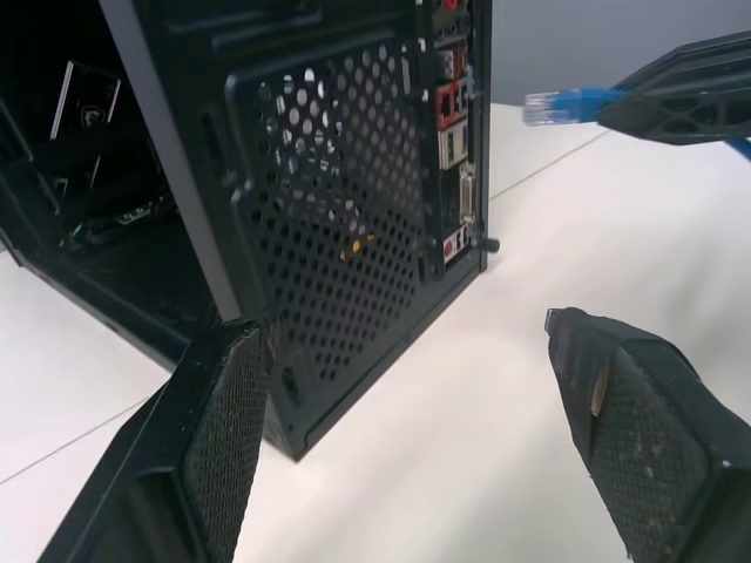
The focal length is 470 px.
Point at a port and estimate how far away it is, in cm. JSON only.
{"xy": [452, 155], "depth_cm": 25.6}
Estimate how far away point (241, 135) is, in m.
0.148
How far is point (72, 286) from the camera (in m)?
0.364
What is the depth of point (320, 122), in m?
0.174
